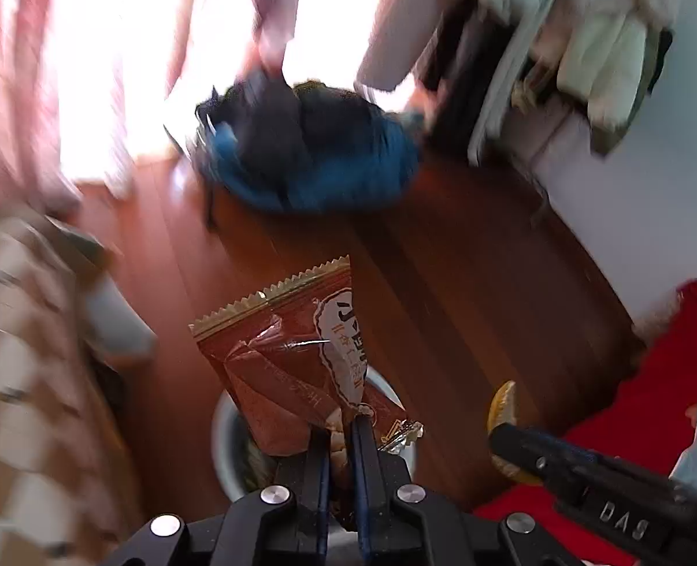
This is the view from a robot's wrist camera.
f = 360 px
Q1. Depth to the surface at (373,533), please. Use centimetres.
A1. 6.2

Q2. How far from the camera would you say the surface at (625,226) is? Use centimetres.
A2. 122.3

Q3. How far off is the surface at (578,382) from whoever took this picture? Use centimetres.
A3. 99.3

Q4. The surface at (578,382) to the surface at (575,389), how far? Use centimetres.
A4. 4.1

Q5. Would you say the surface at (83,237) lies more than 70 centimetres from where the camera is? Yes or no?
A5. no

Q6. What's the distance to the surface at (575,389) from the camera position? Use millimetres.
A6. 967

